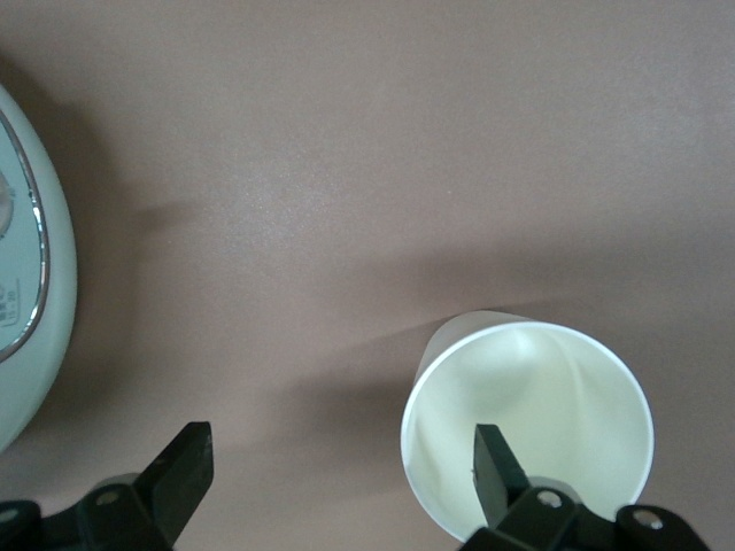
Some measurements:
- how much do we shift the wrist sideways to center the fingers on the grey-green pot at column 23, row 288
- left: 12.2 centimetres
- In the direction the gripper is pointing, how far off is the grey-green pot at column 23, row 288?
- 0.8 centimetres
